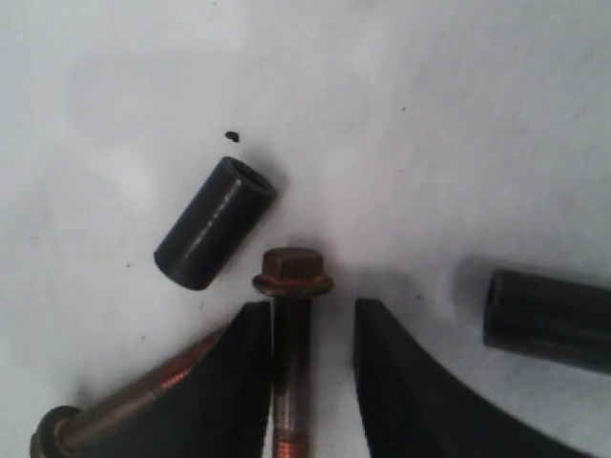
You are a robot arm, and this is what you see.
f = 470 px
[request] How far does the matte black cylindrical sleeve at pixel (x=215, y=221) lie from the point of view of this shot?
[reply] Around 11.4 cm
[request] What distance is there between the white sheet at pixel (x=431, y=114) and the matte black cylindrical sleeve at pixel (x=215, y=221)?
[reply] Around 5.8 cm
[request] If you stretched a string from the bolt at pixel (x=291, y=320) straight to pixel (x=457, y=239), how long would it be?
[reply] Around 4.4 cm
[request] Out of pixel (x=129, y=297) and the bolt at pixel (x=291, y=320), which one is the farther away?
[reply] Pixel (x=129, y=297)
